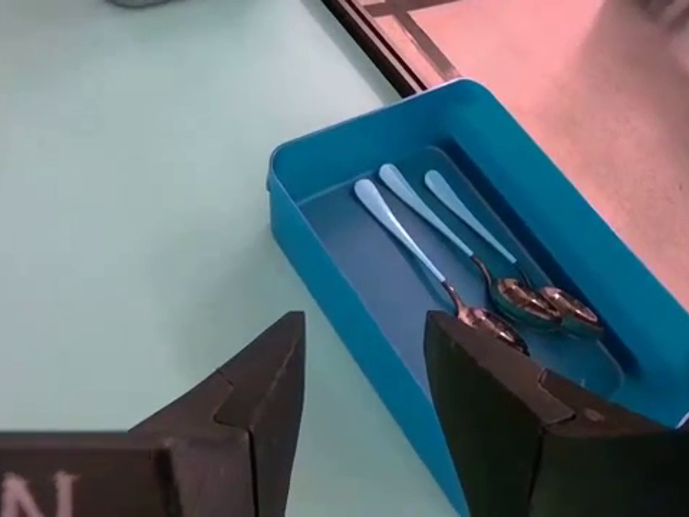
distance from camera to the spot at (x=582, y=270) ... 0.34 m
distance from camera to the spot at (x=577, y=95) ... 1.92 m
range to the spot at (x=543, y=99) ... 1.86 m
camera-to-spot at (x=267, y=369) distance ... 0.07 m
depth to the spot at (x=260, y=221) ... 0.32 m
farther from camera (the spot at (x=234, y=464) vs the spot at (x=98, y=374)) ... The spot at (x=98, y=374)
